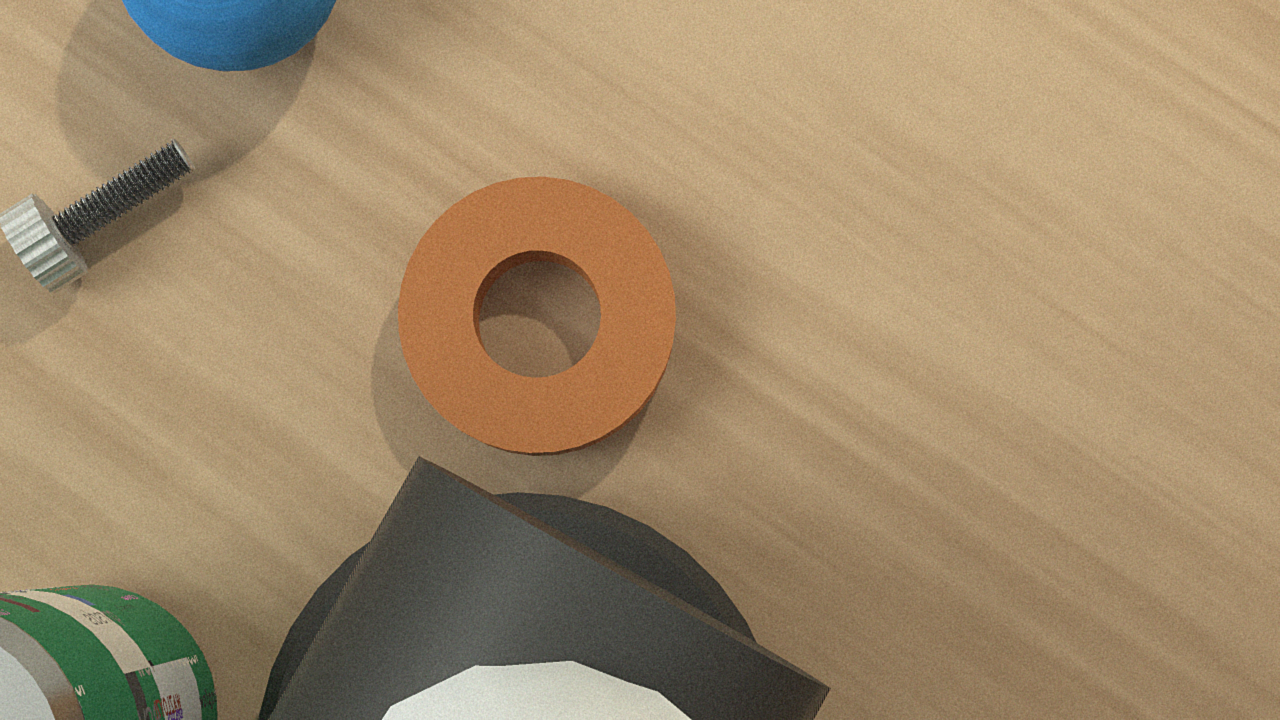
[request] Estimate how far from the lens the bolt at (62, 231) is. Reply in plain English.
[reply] Roughly 48.8 centimetres.
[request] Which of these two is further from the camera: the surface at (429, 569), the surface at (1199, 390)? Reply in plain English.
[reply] The surface at (1199, 390) is farther.
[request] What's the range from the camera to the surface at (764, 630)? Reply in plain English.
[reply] 49.5 centimetres, roughly.
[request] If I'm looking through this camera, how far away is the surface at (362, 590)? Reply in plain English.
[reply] Maybe 37.2 centimetres.
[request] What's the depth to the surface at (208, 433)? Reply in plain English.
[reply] Somewhere near 49.9 centimetres.
